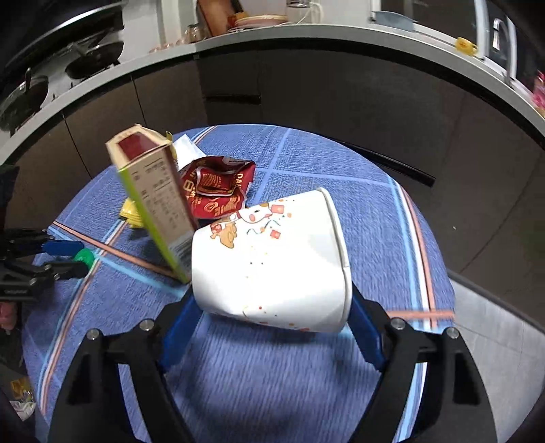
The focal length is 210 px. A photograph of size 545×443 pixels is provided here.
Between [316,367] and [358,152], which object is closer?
[316,367]

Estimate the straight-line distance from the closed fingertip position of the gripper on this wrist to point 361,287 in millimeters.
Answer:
64

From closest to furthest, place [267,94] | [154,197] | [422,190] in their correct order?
[154,197]
[422,190]
[267,94]

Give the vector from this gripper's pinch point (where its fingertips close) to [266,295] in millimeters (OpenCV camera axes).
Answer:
(-4, -4, -34)

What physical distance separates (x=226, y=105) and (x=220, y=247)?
2.959 ft

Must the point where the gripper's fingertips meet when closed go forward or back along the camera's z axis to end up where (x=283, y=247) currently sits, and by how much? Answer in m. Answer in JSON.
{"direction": "back", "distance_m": 0.026}

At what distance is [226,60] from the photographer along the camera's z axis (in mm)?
627

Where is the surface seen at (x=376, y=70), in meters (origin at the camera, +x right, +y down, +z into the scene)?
(0.283, -0.425, 0.398)

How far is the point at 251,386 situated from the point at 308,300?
68mm

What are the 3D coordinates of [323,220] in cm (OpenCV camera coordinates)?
(2.6, -0.3, 10.8)

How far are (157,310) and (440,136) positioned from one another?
69.7cm

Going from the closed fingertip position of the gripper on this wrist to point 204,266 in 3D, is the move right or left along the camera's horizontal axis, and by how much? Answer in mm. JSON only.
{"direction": "left", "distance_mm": 34}

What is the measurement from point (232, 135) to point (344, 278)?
309 mm

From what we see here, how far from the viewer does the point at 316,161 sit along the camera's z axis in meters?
0.253

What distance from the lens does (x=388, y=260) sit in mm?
150

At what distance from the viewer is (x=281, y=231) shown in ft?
0.352

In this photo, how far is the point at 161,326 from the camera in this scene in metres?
0.070

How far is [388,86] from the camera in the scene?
16.23 inches

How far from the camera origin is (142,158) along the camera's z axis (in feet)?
0.279

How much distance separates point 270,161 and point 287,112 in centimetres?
52.9

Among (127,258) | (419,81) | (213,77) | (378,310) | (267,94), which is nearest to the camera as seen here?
(378,310)

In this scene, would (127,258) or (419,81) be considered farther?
(419,81)

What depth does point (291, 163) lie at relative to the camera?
253 mm

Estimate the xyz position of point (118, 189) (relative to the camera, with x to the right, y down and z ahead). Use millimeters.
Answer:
(-232, -56, 249)

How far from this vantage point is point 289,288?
0.313ft

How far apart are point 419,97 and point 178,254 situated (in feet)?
2.076

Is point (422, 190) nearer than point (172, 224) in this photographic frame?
No
